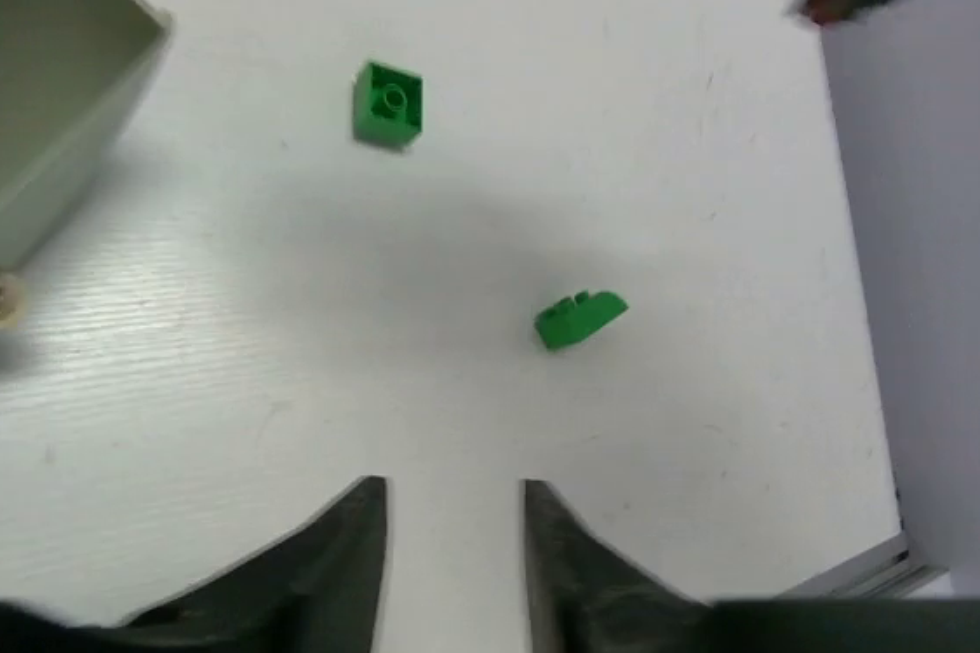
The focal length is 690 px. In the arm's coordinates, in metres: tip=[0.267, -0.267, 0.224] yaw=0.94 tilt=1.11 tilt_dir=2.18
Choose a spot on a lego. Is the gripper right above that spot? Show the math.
Lego: pixel (389, 93)
Where the gripper would land: (224, 499)
Gap right in the picture ≈ 0.067 m
Gap up in the picture ≈ 0.216 m
Picture right, in the arm's axes = (cos(yaw), sin(yaw)) = (cos(0.94), sin(0.94)) = (0.590, 0.808)
Picture up, in the arm's axes = (-sin(yaw), cos(yaw)) = (-0.808, 0.590)
Move = gap right × picture right + gap up × picture up = 0.067 × (0.590, 0.808) + 0.216 × (-0.808, 0.590) = (-0.135, 0.182) m
New position = tip + move = (0.267, -0.267) + (-0.135, 0.182) = (0.132, -0.085) m
Length of the move = √((-0.135)² + 0.182²) = 0.227 m
Lined up (within 0.02 m)? 0.227 ≥ 0.02, so no
